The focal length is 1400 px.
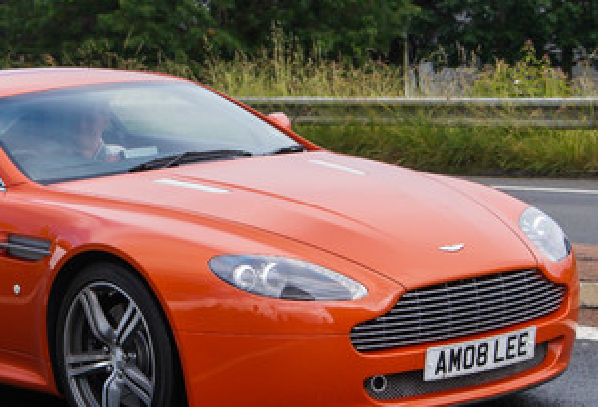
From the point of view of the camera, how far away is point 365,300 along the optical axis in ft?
14.2

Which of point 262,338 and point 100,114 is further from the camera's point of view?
point 100,114

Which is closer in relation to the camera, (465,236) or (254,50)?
(465,236)

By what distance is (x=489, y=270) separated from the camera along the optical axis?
461 cm

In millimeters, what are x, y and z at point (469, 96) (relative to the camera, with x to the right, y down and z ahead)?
(1866, -1176, 15593)

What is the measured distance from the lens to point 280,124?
6252 mm

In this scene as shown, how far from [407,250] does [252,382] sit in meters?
0.67

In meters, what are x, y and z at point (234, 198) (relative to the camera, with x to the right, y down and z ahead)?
(-0.22, -0.02, 4.83)

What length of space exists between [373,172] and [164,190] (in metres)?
0.91

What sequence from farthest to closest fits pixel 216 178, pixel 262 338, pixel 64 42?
pixel 64 42, pixel 216 178, pixel 262 338

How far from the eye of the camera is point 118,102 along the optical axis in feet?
18.8

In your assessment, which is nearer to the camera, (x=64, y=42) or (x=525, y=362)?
(x=525, y=362)

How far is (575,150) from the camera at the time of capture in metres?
14.2

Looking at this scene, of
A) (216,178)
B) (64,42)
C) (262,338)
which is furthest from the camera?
(64,42)

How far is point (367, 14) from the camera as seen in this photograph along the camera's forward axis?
48097 mm

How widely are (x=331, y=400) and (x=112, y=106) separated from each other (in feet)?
6.15

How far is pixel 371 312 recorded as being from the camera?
4328 millimetres

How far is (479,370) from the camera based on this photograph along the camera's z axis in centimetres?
460

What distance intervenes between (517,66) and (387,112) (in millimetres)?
1818

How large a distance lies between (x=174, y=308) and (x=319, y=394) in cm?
52

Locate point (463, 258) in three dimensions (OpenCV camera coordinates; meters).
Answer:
(0.53, 0.18, 4.60)

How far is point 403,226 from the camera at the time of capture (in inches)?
186

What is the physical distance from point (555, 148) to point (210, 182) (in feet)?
31.7
